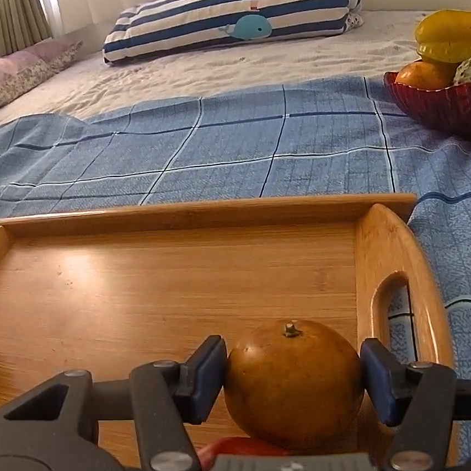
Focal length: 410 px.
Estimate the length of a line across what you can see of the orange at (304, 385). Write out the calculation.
True size: about 4.2 cm
Edges: (225, 381), (362, 389)
Apparent size = sqrt((362 - 225)^2 + (389 - 381)^2) = 137 px
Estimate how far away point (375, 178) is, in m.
0.331
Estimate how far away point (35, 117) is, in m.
0.530
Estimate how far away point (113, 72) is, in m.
0.936
